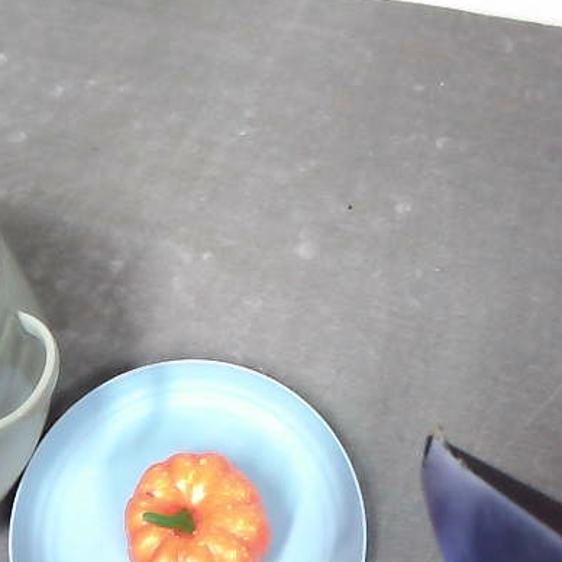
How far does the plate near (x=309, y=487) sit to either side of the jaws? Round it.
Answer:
0.06 meters to the right
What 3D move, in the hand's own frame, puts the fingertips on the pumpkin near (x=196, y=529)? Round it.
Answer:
0.00 meters to the left, 0.14 meters down, 0.16 meters forward
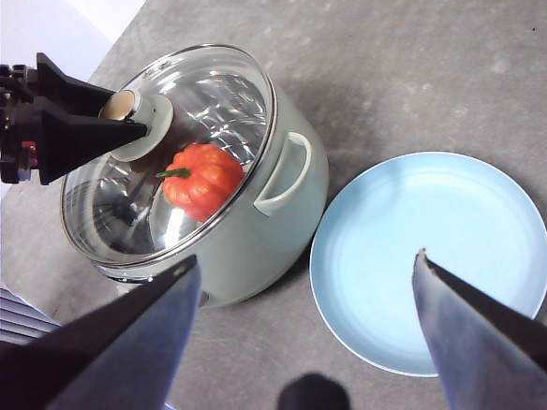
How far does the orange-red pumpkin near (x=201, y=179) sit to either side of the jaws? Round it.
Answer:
0.10 meters to the left
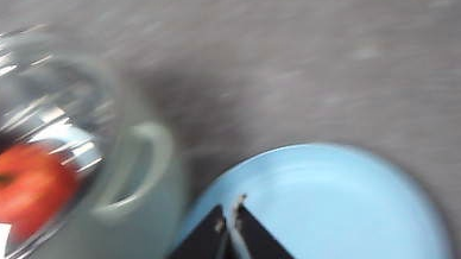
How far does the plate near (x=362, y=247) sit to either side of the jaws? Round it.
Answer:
0.10 meters to the right
